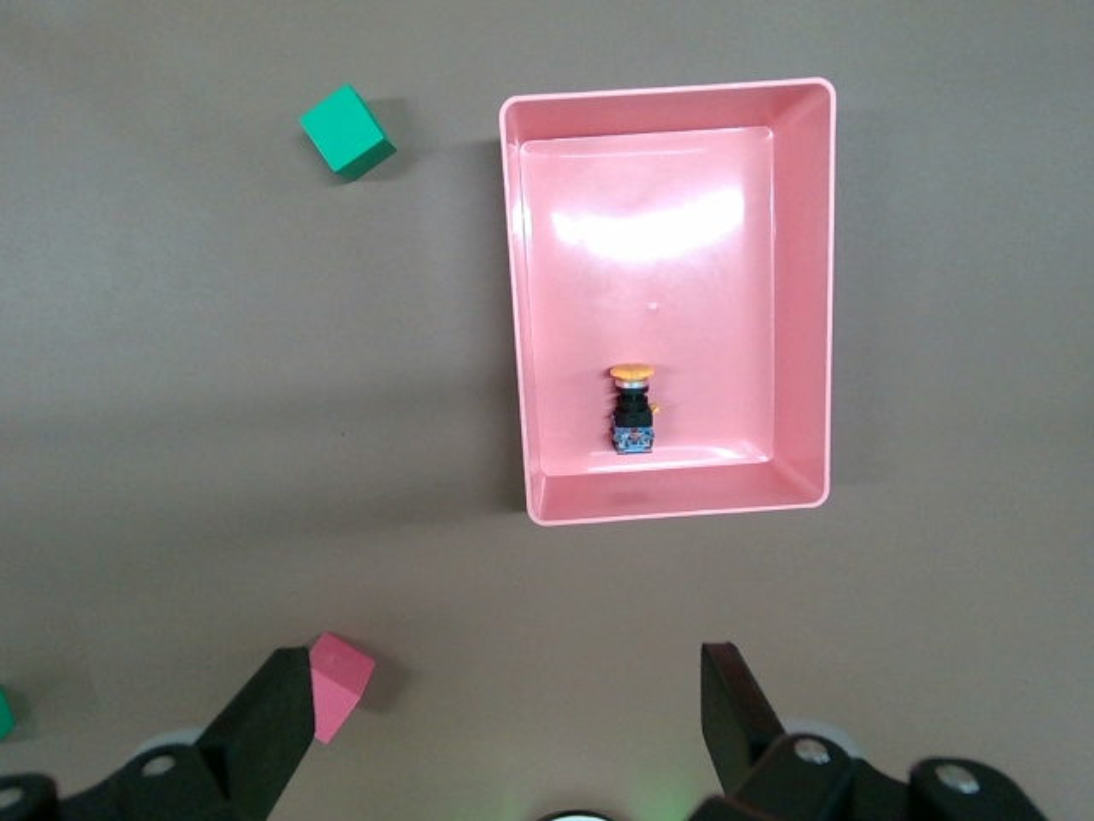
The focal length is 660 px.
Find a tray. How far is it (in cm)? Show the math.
Position in the image: (804, 308)
Opposite edges: (665, 89), (692, 514)
Apparent size = sqrt((692 - 665)**2 + (514 - 89)**2) = 426 px
True size ~ 32.0 cm
Depth = focal length * true size / apparent size = 660 * 32.0 / 426 = 49.6 cm
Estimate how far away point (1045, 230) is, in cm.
57.8
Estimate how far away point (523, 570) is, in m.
0.638
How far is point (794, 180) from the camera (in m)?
0.531
